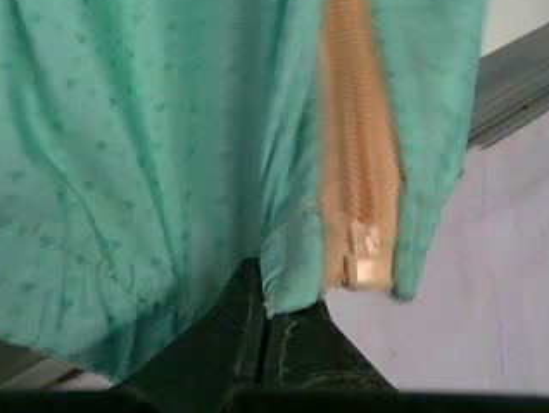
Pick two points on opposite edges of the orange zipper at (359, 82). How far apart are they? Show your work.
True size ~ 1.4 cm
Edge pixels: (321, 82), (385, 82)
Size in pixels = 385 - 321 = 64 px
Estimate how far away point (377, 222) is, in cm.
13.2
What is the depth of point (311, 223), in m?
0.127
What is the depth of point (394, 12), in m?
0.154
